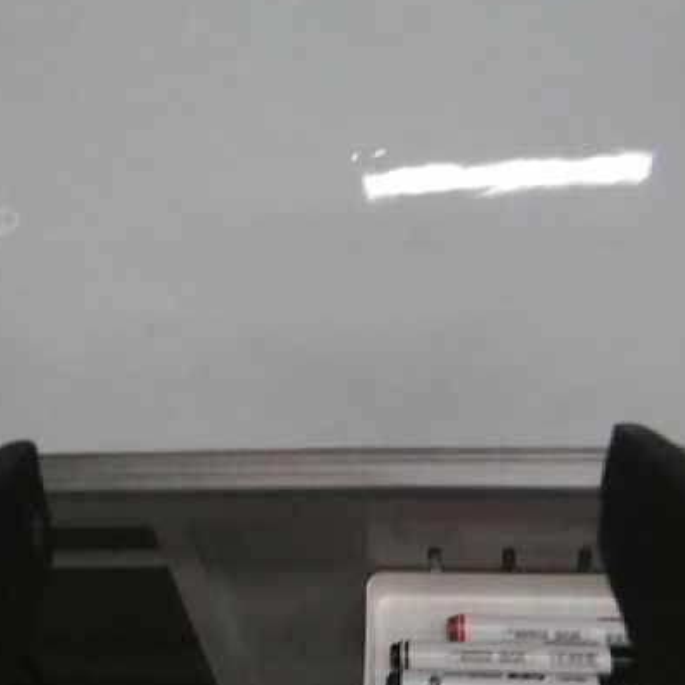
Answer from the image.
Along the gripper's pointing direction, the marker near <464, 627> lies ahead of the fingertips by 10 inches.
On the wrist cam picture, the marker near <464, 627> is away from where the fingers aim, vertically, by 11 inches down.
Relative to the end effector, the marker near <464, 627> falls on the right.
